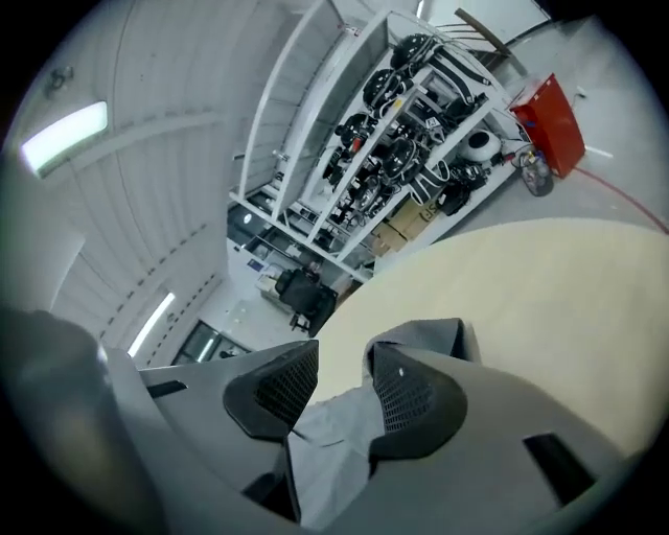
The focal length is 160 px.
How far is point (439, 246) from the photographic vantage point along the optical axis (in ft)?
0.826

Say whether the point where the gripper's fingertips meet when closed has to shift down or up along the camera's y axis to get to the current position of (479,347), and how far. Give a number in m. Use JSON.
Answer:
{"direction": "down", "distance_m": 0.026}

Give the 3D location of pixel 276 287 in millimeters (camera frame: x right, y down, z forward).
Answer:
(-889, 264, 2064)

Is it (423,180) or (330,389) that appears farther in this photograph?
(423,180)

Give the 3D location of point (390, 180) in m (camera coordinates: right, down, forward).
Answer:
(0.355, -0.645, 1.044)

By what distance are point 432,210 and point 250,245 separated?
550.0 cm

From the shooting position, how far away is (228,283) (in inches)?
147.09

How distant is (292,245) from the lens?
235.80 inches

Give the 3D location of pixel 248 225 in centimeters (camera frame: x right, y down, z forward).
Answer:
(-353.8, -164.6, 539.5)

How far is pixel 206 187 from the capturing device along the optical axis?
5.952 ft

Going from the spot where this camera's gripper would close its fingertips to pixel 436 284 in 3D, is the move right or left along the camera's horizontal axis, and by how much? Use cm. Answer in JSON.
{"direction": "right", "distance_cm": 15.1}

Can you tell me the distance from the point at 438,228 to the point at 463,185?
0.399m

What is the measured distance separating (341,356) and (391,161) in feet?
3.760

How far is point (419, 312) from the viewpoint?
0.730 ft

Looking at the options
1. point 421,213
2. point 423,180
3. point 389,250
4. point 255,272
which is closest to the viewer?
point 423,180

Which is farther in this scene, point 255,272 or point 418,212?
point 255,272

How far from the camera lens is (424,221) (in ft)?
4.226

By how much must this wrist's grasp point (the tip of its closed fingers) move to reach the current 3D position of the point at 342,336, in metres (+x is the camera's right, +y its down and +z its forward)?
(0.009, 0.130, 0.298)

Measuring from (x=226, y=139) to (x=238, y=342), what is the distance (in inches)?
141.88

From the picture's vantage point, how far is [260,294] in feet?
13.306

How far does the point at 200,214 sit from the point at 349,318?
301.5cm

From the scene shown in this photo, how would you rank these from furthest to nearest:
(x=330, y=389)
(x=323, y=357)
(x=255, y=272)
(x=255, y=272), (x=323, y=357), (x=330, y=389)

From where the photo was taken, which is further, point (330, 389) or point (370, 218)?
point (370, 218)

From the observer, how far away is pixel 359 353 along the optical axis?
0.300m

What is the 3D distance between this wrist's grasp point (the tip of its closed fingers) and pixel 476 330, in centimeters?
15.2

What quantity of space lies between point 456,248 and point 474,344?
0.482 feet

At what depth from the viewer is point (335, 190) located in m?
1.130
